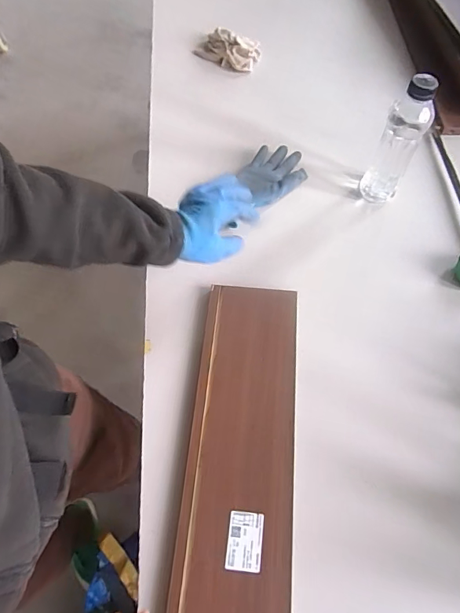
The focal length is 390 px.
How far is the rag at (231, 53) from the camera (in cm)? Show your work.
Edge pixels: (203, 38), (257, 63)
Real span ≈ 14.1 cm
Span in pixels = √((257 − 203)² + (63 − 38)²) = 60 px
Depth = focal length × real span ÷ span in pixels = 390 × 14.1 ÷ 60 = 91.7 cm
